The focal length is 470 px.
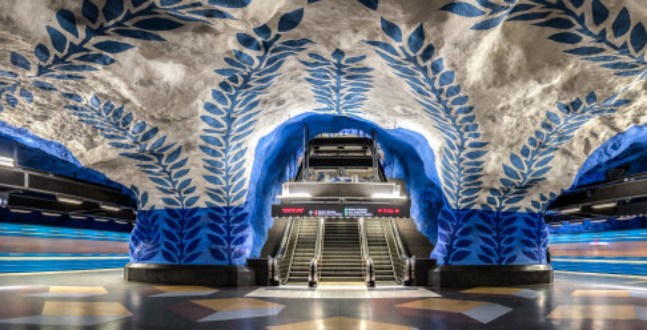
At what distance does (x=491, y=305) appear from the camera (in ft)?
23.6

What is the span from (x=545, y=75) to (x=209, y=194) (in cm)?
758

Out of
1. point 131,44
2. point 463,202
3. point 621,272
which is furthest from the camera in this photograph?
point 621,272

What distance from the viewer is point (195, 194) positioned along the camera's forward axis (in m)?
11.3

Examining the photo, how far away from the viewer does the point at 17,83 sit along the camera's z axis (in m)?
7.30

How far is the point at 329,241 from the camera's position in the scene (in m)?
16.8

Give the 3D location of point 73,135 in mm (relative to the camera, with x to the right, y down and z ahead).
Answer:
(-4878, -580, 9470)

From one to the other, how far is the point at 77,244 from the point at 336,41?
18151 millimetres

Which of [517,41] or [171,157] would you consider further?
[171,157]

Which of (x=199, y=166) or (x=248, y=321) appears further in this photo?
(x=199, y=166)

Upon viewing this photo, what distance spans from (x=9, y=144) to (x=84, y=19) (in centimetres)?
1062

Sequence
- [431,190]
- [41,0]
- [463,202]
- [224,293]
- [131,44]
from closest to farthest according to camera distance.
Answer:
[41,0], [131,44], [224,293], [463,202], [431,190]

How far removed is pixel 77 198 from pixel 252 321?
12.3 metres

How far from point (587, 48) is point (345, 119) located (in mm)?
7075

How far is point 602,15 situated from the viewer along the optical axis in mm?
5753

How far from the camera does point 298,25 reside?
6.22 m

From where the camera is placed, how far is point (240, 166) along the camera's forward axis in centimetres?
1103

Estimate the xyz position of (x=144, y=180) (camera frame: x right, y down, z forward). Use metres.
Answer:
(-4.16, 0.36, 11.18)

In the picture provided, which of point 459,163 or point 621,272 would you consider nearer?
point 459,163

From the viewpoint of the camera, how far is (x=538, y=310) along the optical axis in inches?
258

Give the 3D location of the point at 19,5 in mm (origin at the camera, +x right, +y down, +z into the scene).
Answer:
(-3298, -1723, 5307)

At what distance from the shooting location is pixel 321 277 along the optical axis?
13988mm

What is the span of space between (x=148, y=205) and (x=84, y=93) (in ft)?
14.8
